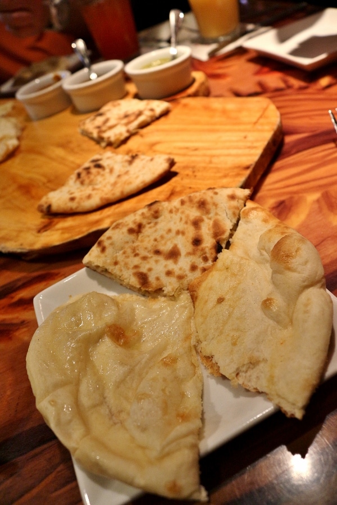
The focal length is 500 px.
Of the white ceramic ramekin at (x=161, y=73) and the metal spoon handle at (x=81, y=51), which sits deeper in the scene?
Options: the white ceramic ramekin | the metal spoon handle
the metal spoon handle
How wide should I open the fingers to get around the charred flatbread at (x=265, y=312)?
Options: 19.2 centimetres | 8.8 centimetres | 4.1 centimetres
8.8 centimetres
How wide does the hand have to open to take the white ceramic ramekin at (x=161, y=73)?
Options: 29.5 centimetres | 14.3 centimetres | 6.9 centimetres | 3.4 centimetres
6.9 centimetres
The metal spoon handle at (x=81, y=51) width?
1.5 centimetres
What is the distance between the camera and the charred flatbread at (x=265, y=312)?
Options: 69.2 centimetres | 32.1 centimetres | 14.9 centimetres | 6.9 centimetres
32.1 centimetres
